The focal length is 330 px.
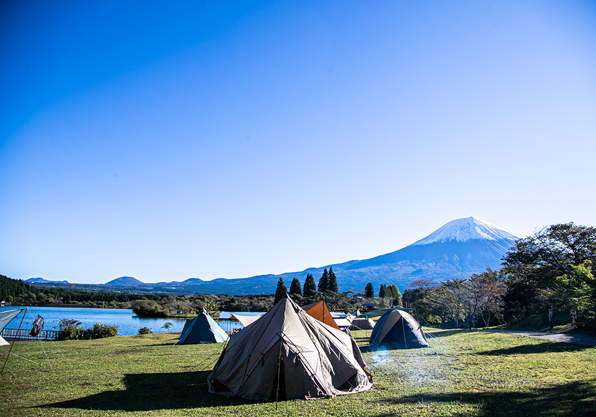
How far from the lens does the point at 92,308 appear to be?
57.3m

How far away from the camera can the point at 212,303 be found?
4003cm

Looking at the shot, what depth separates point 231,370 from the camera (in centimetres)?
913

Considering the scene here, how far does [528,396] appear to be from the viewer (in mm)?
7930

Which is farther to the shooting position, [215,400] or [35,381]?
[35,381]

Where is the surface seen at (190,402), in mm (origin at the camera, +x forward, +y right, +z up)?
(8094, -2600, -4690)

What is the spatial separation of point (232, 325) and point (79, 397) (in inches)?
1407

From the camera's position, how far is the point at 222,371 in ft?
30.5

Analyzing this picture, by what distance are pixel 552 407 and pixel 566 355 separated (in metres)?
7.57

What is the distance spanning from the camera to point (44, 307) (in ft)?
169

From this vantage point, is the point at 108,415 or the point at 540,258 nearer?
the point at 108,415

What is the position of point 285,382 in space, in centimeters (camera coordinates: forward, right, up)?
(832, -30, -434)

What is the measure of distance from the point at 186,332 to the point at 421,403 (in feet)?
55.8

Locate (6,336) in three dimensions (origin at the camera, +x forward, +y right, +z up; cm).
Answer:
(2302, -2008, -878)

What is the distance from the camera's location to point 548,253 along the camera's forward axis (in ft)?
86.6

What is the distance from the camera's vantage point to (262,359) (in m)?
8.59

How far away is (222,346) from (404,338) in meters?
9.93

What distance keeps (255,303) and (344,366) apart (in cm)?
5741

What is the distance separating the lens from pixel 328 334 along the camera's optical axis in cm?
980

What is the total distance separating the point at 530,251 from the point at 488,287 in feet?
23.4

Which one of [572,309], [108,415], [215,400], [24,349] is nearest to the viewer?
[108,415]

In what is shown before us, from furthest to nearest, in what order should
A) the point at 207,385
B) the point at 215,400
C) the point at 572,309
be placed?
the point at 572,309 → the point at 207,385 → the point at 215,400
